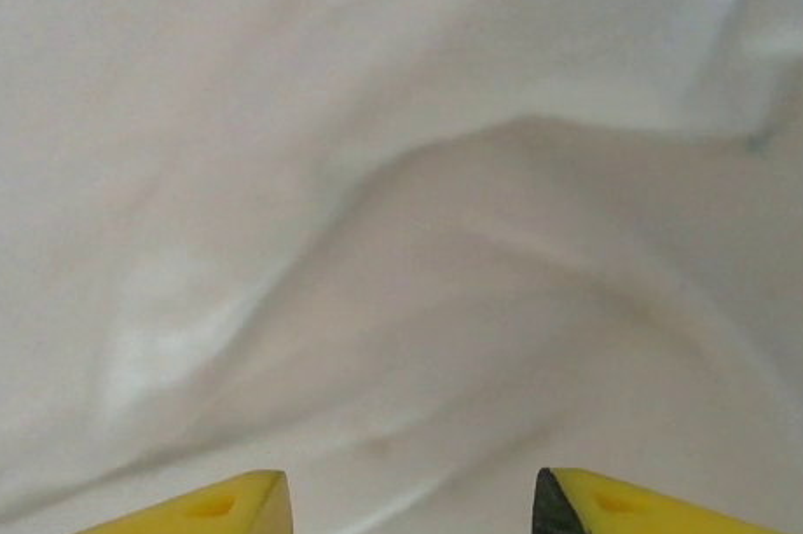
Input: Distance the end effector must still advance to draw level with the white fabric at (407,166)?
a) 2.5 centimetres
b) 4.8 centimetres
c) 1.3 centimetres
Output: b)
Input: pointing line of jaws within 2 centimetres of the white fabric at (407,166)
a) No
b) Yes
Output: a)
